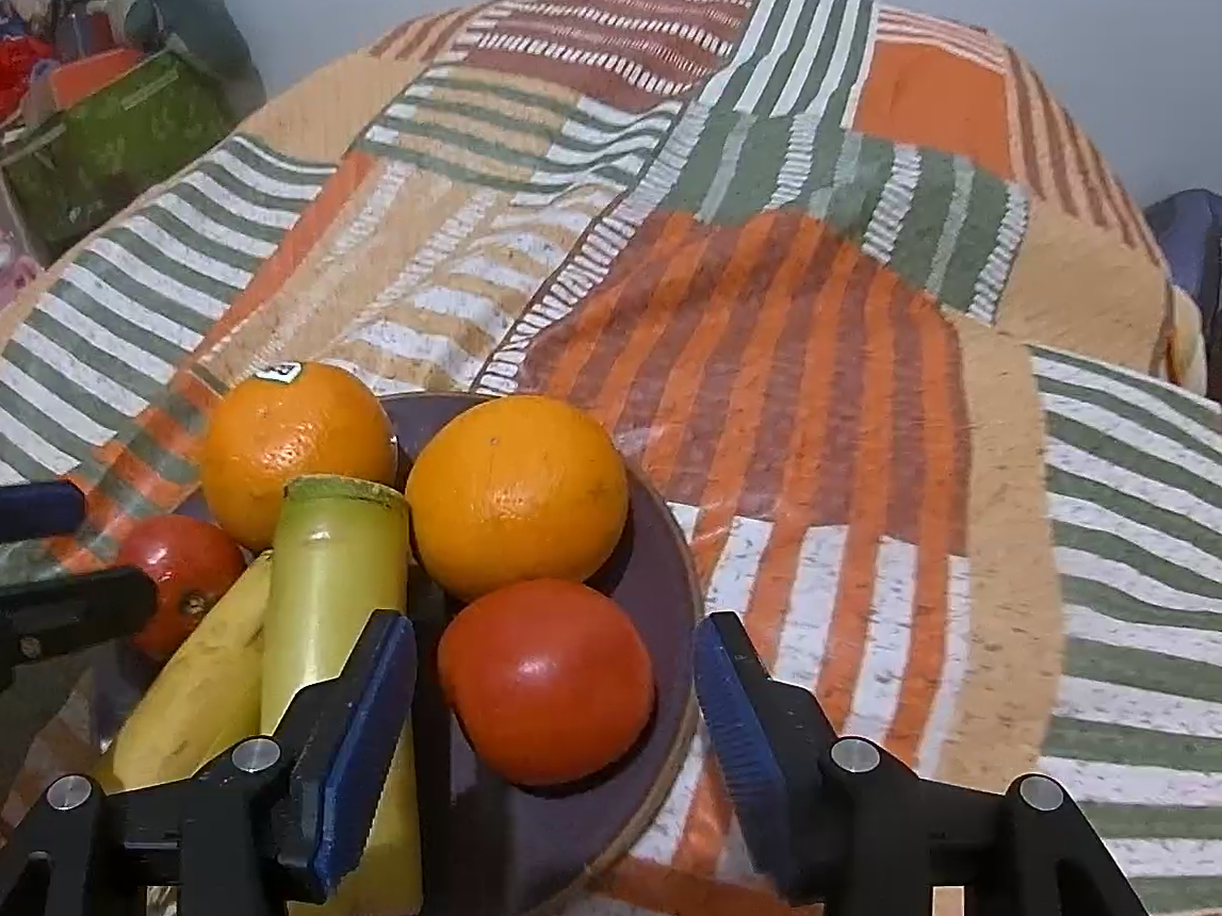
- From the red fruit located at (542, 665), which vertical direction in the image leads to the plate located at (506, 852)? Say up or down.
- Down
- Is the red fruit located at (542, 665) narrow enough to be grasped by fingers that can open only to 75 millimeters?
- Yes
